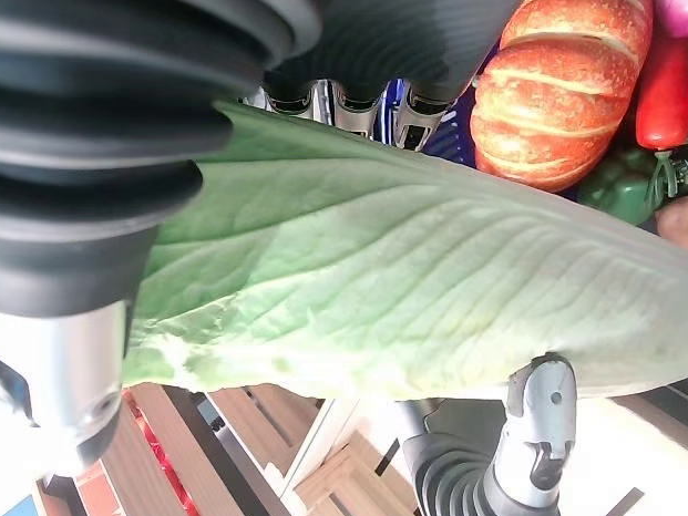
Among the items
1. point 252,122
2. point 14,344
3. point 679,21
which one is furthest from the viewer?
point 679,21

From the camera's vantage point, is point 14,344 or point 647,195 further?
point 647,195

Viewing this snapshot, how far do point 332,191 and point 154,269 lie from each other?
0.048 metres

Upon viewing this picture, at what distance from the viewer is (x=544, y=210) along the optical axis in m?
0.123

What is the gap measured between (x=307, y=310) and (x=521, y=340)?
0.080 m

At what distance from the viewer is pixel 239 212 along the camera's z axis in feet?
0.279

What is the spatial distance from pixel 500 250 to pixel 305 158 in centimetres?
7.1

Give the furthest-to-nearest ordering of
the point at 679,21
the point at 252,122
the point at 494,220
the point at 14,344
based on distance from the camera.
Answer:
the point at 679,21, the point at 494,220, the point at 252,122, the point at 14,344

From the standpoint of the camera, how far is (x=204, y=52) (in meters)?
0.047

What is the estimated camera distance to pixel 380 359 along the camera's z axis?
0.110 m

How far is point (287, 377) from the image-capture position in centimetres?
10.1

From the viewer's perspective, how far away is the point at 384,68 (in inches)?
3.48

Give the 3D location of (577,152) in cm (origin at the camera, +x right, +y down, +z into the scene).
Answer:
(21.3, -9.6, 34.0)

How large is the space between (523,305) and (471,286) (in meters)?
0.023

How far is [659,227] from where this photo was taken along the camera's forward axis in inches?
15.14

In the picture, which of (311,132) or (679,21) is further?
(679,21)

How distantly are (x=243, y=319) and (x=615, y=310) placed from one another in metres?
0.136

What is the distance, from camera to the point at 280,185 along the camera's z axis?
3.45 inches

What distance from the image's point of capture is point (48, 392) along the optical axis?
0.062 metres

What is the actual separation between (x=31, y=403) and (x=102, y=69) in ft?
0.205

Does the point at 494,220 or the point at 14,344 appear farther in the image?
the point at 494,220

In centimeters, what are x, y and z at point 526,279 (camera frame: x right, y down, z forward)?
(6.2, 0.7, 12.3)

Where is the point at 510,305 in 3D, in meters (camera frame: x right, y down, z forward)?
(0.056, 0.016, 0.121)
